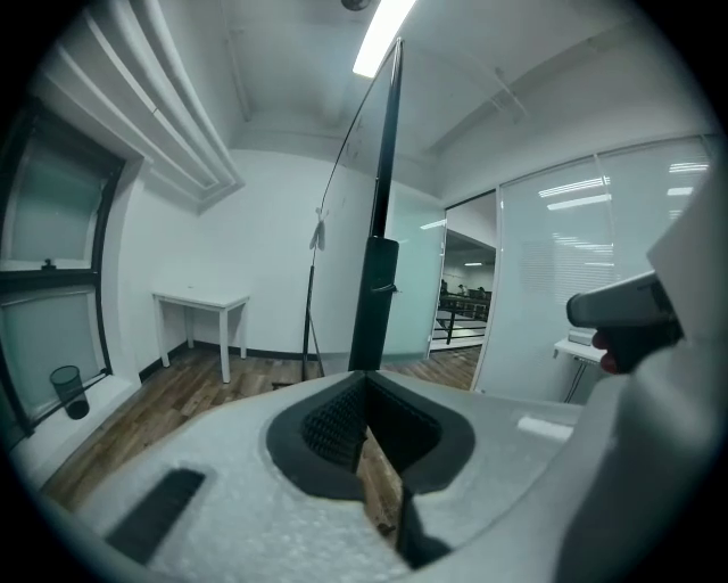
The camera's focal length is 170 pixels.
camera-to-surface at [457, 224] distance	2.70 m
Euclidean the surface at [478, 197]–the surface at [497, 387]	2.28 m
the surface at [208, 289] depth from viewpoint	1.62 m
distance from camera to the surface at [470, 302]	3.16 m
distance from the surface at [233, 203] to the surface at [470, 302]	4.20 m
